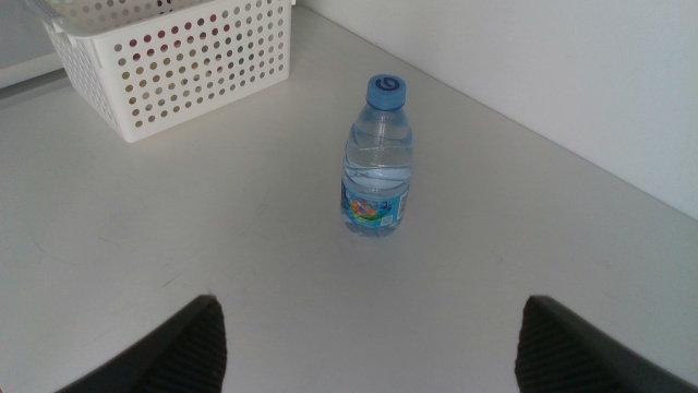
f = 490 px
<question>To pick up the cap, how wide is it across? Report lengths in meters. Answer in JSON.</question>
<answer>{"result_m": 0.03}</answer>
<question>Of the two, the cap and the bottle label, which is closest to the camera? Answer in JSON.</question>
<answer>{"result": "cap"}</answer>
